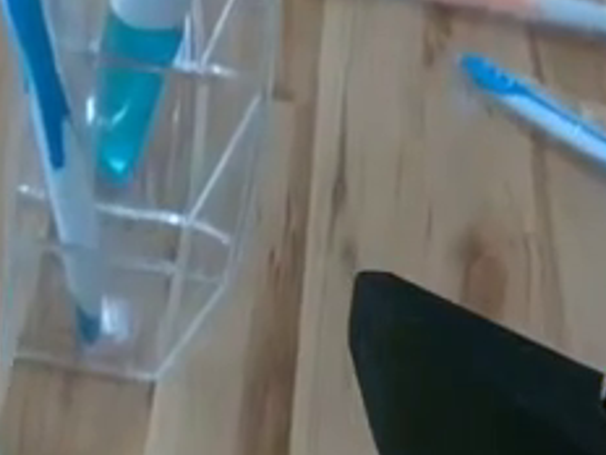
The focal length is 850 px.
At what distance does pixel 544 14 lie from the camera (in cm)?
40.4

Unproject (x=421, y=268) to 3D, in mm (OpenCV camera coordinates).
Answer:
(40, 14, 319)

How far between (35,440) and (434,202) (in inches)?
6.78

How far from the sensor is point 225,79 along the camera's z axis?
0.329 metres

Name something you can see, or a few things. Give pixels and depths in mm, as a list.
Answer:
- small blue bottle (139, 50): 232 mm
- blue toothbrush (19, 9): 190 mm

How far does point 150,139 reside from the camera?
0.995 ft

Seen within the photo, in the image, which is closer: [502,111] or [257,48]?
[257,48]

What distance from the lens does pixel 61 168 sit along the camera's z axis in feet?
0.712

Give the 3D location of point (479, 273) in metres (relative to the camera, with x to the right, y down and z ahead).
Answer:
(0.060, 0.016, 0.326)

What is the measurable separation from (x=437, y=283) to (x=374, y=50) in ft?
0.343

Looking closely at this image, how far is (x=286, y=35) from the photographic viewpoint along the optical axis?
1.151 ft

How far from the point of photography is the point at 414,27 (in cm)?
37.8

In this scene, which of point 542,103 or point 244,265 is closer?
point 244,265

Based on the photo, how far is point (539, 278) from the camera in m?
0.335

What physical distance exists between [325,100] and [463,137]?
0.057m

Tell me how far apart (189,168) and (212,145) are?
0.015 metres

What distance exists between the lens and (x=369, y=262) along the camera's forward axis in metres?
0.312
